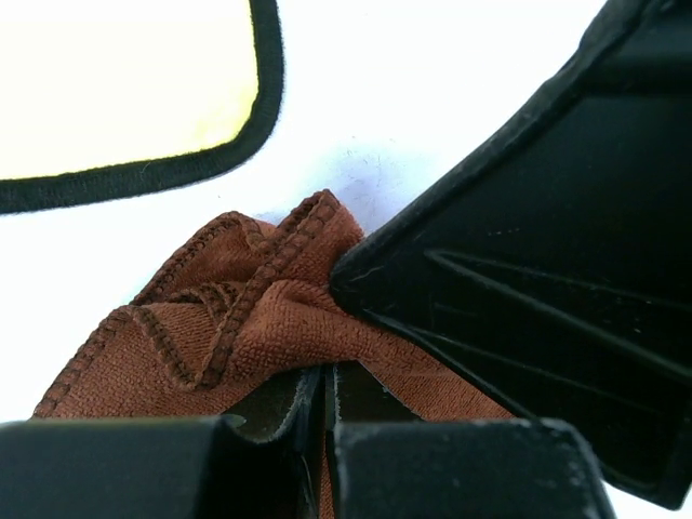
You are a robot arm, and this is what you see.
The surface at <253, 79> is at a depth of 0.142 m.
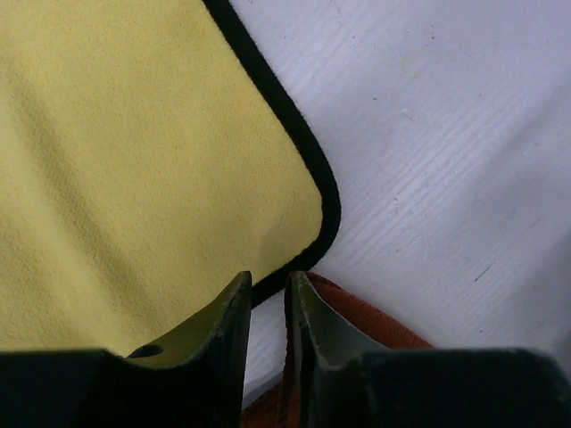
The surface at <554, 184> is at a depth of 0.164 m.
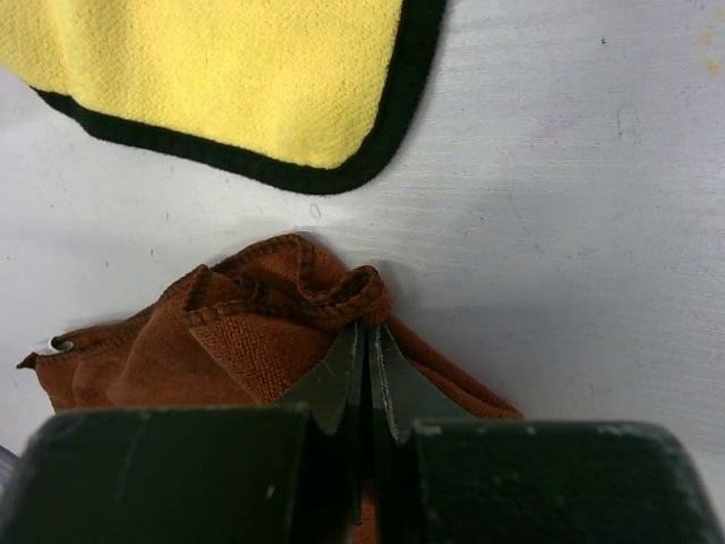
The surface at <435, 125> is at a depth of 0.115 m.
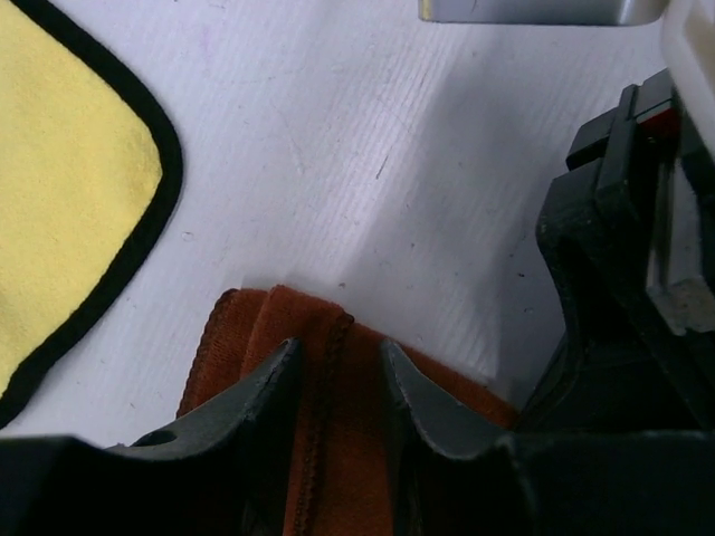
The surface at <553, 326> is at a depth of 0.165 m.
